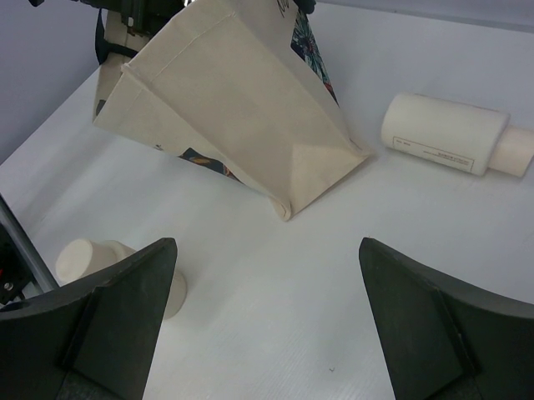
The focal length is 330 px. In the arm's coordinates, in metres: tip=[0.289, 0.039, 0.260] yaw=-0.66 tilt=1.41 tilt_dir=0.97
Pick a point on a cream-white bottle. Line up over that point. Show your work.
Cream-white bottle: pixel (468, 137)
Going straight down, the gripper lands at: (341, 330)
Offset right in the picture ≈ 0.161 m
Offset up in the picture ≈ 0.172 m
Picture right, in the arm's axes = (cos(yaw), sin(yaw)) = (cos(-0.66), sin(-0.66)) = (0.790, -0.613)
Picture up, in the arm's axes = (-sin(yaw), cos(yaw)) = (0.613, 0.790)
Move = offset right × picture right + offset up × picture up = 0.161 × (0.790, -0.613) + 0.172 × (0.613, 0.790) = (0.233, 0.037) m
New position = tip + move = (0.289, 0.039) + (0.233, 0.037) = (0.522, 0.076) m
Length of the move = √(0.233² + 0.037²) = 0.236 m
Lined up before the move (within 0.02 m)? 0.236 ≥ 0.02, so no
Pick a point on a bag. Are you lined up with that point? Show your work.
Bag: pixel (229, 92)
Going straight down, the gripper lands at: (341, 330)
Offset right in the picture ≈ -0.072 m
Offset up in the picture ≈ 0.221 m
Picture right, in the arm's axes = (cos(yaw), sin(yaw)) = (cos(-0.66), sin(-0.66)) = (0.790, -0.613)
Picture up, in the arm's axes = (-sin(yaw), cos(yaw)) = (0.613, 0.790)
Move = offset right × picture right + offset up × picture up = -0.072 × (0.790, -0.613) + 0.221 × (0.613, 0.790) = (0.079, 0.219) m
New position = tip + move = (0.289, 0.039) + (0.079, 0.219) = (0.368, 0.258) m
Length of the move = √(0.079² + 0.219²) = 0.233 m
Lined up (within 0.02 m)? 0.233 ≥ 0.02, so no
